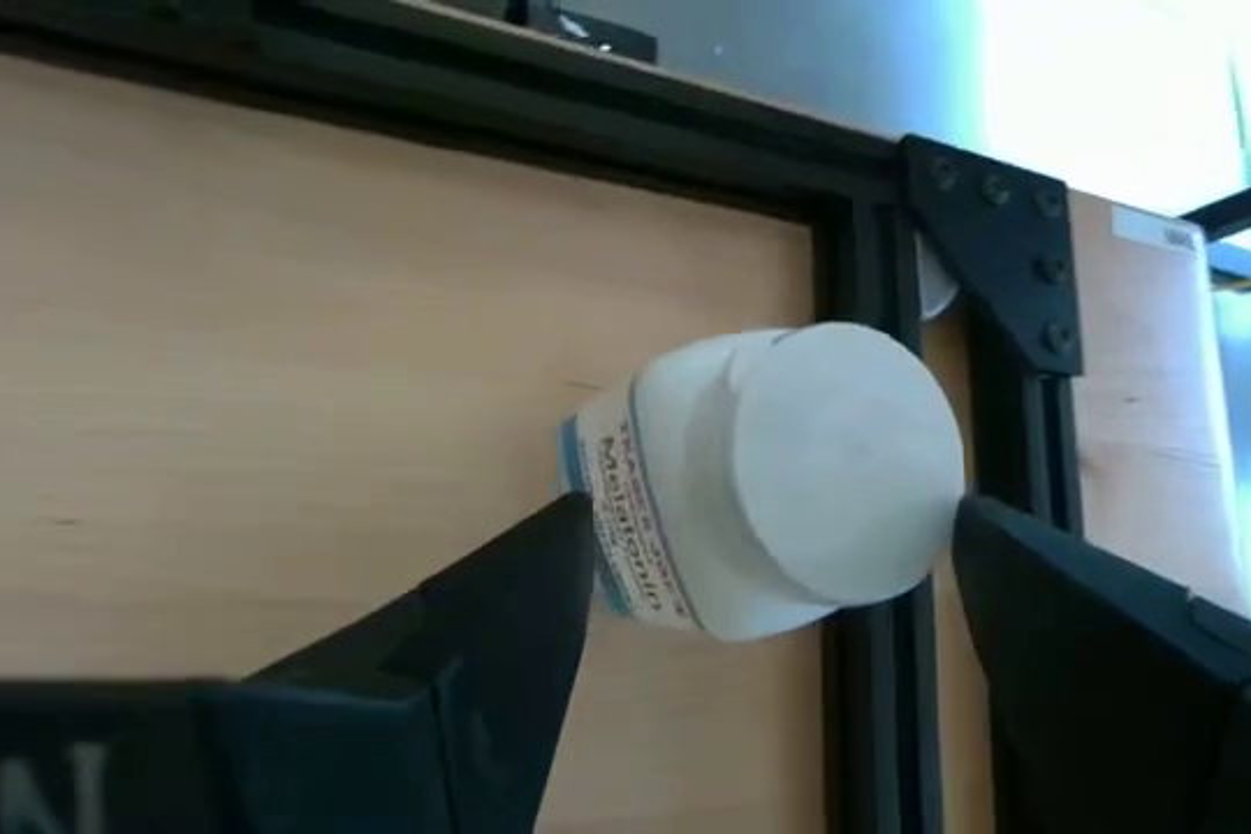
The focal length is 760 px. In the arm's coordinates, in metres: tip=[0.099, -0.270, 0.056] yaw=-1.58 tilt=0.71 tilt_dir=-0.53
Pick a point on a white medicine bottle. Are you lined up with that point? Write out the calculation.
White medicine bottle: at (761, 510)
Where the gripper would land if it went straight down: (779, 545)
Error right in the image ≈ -0.008 m
Error up in the image ≈ 0.003 m
Image right, in the arm's axes = (cos(yaw), sin(yaw)) = (cos(-1.58), sin(-1.58)) = (-0.009, -1.000)
Image up, in the arm's axes = (-sin(yaw), cos(yaw)) = (1.000, -0.009)
Move = error right × image right + error up × image up = -0.008 × (-0.009, -1.000) + 0.003 × (1.000, -0.009) = (0.003, 0.008) m
Target = tip + move = (0.099, -0.270) + (0.003, 0.008) = (0.102, -0.262) m
Distance to move = √(0.003² + 0.008²) = 0.009 m
Lined up (within 0.02 m)? 0.009 < 0.02, so yes
